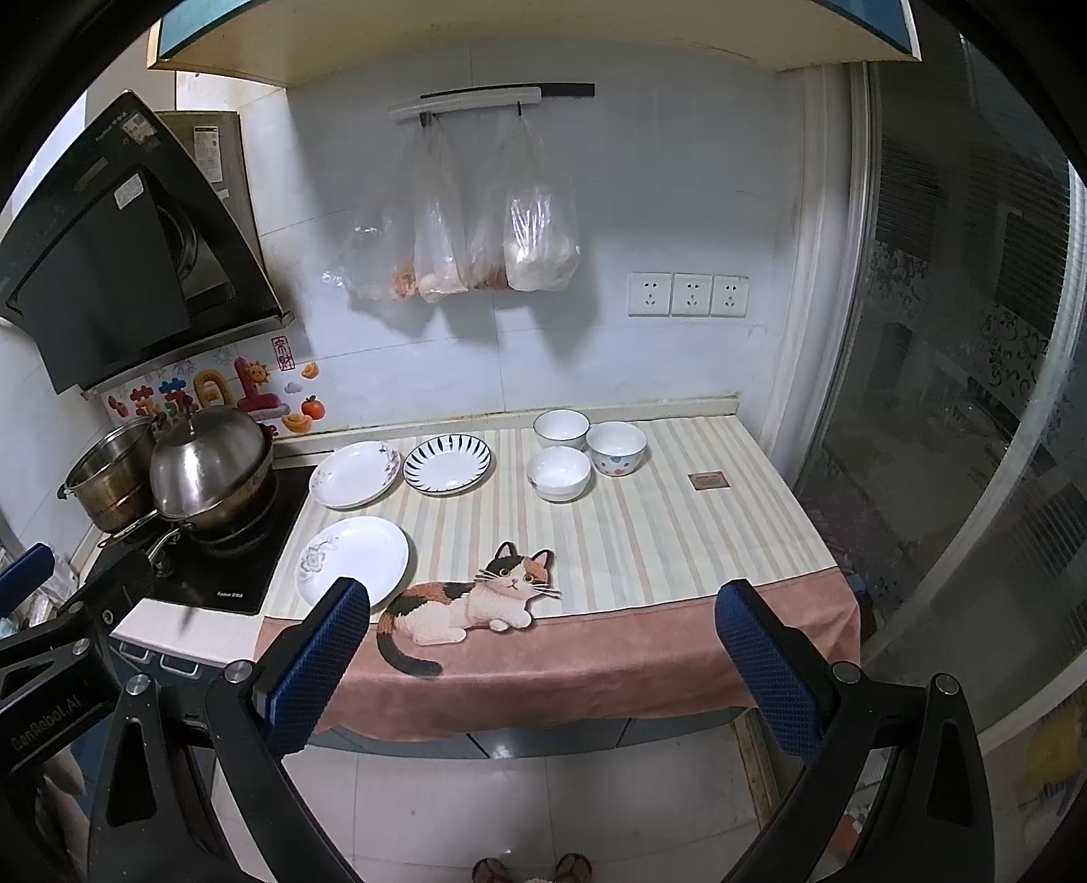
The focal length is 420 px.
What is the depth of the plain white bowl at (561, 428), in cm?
84.8
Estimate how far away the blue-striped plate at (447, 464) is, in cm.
85.4
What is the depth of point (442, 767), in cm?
96.1
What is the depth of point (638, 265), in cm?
72.4
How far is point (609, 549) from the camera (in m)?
0.660
